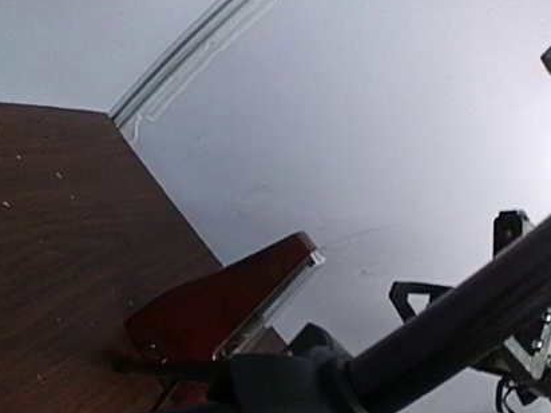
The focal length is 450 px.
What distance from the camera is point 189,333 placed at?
40.8cm

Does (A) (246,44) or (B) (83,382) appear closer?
(B) (83,382)

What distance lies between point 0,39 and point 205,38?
37.0cm

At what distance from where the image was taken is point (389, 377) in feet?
0.324

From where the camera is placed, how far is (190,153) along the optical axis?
0.768m

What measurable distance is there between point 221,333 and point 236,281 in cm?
5.1

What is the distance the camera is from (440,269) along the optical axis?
0.676 metres

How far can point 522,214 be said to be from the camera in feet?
1.167

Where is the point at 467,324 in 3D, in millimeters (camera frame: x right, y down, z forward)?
(44, 26, 93)

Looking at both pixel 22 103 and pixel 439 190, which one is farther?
pixel 439 190

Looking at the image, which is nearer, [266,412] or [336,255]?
[266,412]

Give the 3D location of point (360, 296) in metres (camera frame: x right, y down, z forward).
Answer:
(0.138, 0.145, 0.711)

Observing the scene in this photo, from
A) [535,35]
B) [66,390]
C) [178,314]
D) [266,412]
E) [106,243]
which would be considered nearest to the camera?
[266,412]

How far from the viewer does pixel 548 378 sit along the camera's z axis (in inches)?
13.19

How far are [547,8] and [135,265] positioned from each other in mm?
729

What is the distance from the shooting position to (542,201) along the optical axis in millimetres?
625

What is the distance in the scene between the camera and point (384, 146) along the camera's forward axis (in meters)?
0.686

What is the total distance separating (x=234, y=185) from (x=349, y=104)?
23.0cm

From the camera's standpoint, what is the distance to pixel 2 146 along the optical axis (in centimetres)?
45.3

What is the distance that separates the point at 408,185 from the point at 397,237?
8.4 cm

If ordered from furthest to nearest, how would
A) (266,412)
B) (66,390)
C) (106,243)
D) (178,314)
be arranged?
(106,243)
(178,314)
(66,390)
(266,412)

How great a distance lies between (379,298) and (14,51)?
0.637m

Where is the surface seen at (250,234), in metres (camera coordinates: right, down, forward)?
(-0.041, 0.047, 0.750)
